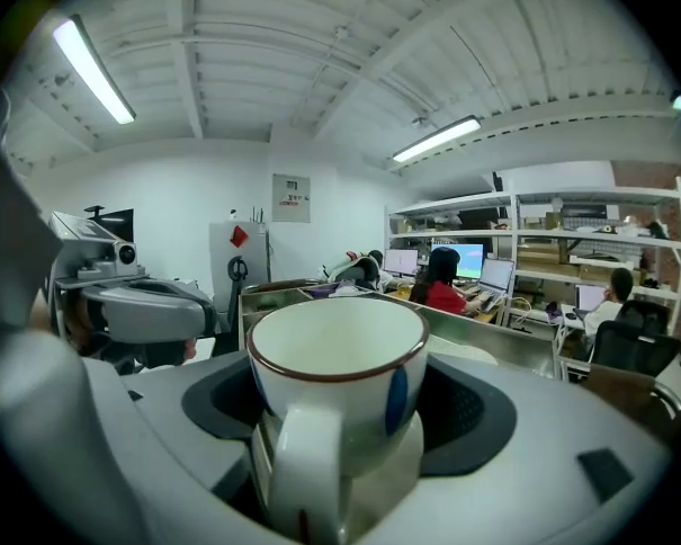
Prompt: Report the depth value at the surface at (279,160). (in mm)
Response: 1761 millimeters.

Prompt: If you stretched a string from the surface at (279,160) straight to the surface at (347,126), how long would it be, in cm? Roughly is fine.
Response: Approximately 100 centimeters.

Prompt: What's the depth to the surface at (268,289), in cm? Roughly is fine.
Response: 87 centimeters.

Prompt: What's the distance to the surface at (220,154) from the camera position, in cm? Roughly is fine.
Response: Depth: 156 centimeters.

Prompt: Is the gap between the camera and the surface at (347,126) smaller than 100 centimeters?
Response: No

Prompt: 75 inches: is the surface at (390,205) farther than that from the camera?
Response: Yes

